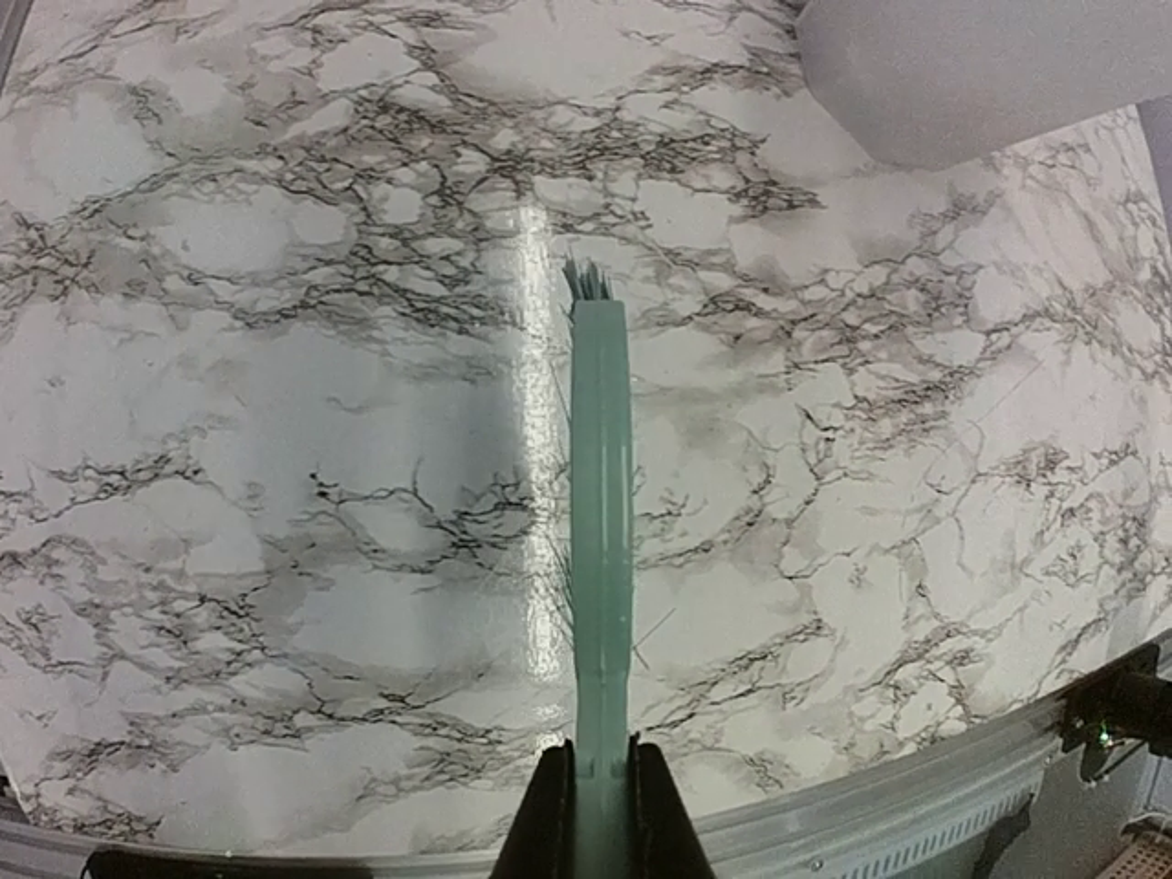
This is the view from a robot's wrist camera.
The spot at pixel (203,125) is 0.000 metres above the table.
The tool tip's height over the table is 0.223 metres.
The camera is 0.313 metres above the table.
